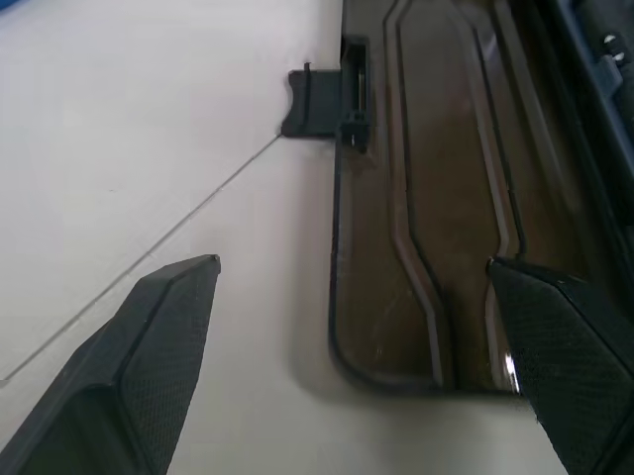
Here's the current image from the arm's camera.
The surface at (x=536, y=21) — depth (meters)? About 0.151 meters from the camera.
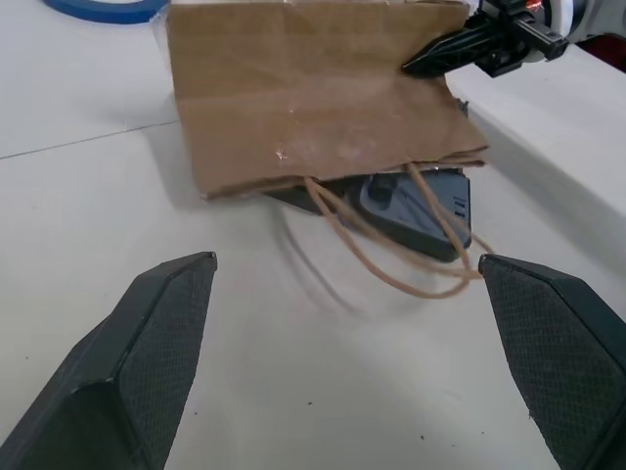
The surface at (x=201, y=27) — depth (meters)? About 0.214 meters from the camera.
